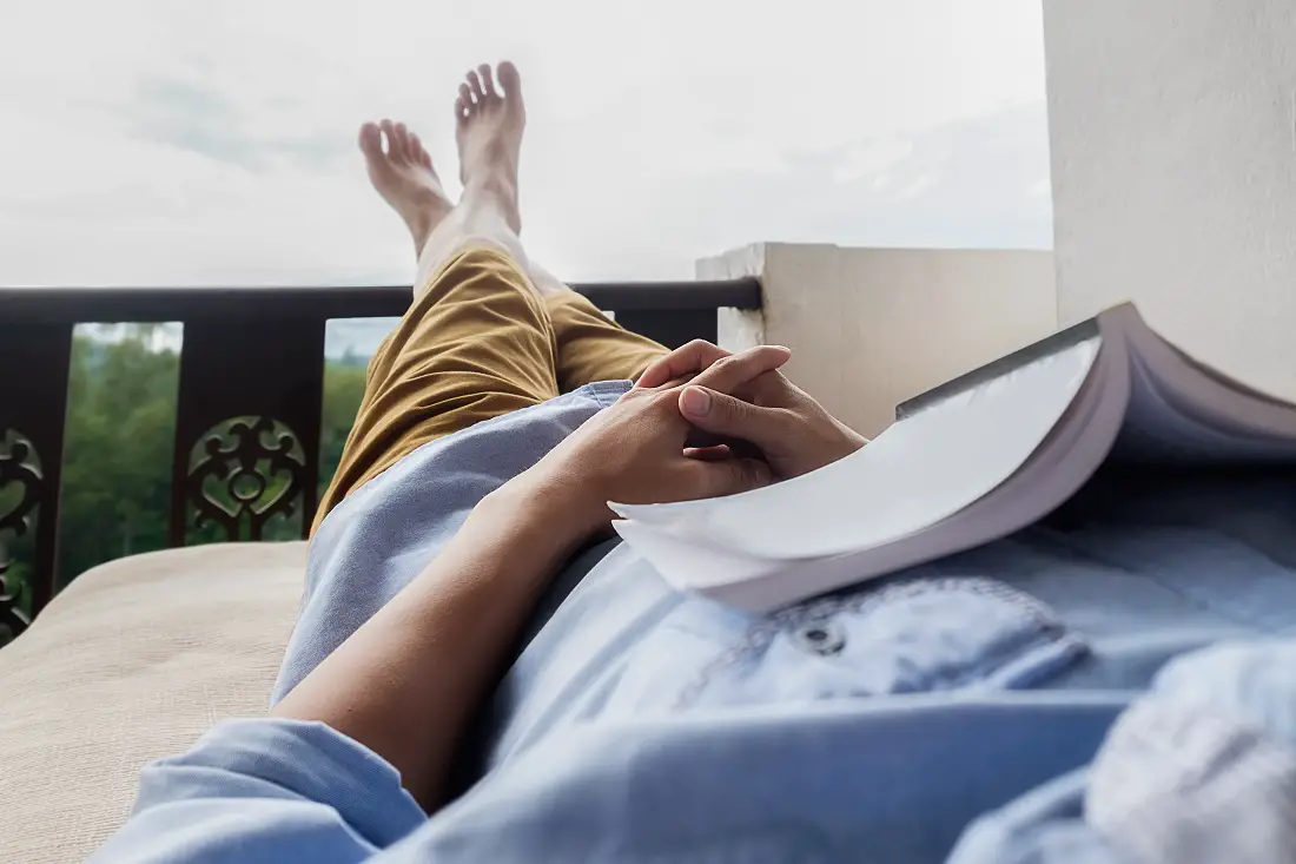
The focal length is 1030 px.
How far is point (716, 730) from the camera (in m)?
0.240
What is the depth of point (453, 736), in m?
0.340
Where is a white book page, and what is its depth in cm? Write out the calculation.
Position in the image: (890, 473)
Opposite edges: (633, 542), (1091, 368)
Apparent size = √((1091 − 633)² + (542 − 368)²) = 490 px
Physical size ≈ 14.6 cm
Depth = focal length × physical size ÷ apparent size = 1030 × 14.6 ÷ 490 = 30.7 cm
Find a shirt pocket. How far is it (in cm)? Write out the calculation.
Position in the image: (866, 646)
Opposite edges: (629, 678), (1079, 639)
Apparent size = √((1079 − 629)² + (678 − 639)²) = 452 px
Physical size ≈ 11.5 cm
Depth = focal length × physical size ÷ apparent size = 1030 × 11.5 ÷ 452 = 26.2 cm
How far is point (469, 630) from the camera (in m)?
0.354
